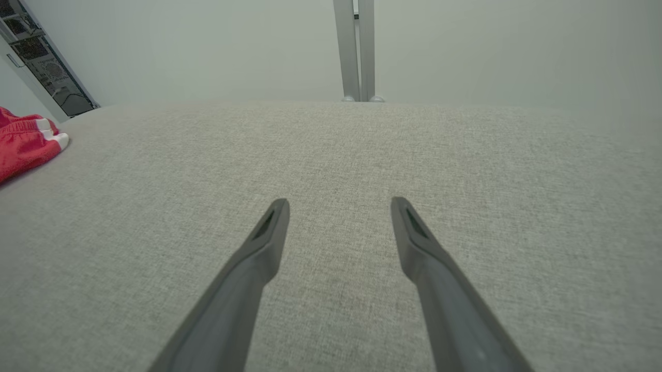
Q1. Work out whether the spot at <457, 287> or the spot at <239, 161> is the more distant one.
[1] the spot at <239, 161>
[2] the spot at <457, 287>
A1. 1

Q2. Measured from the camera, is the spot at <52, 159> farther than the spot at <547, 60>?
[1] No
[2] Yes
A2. 1

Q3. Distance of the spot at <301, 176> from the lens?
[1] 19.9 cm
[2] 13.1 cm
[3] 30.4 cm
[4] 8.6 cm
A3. 1

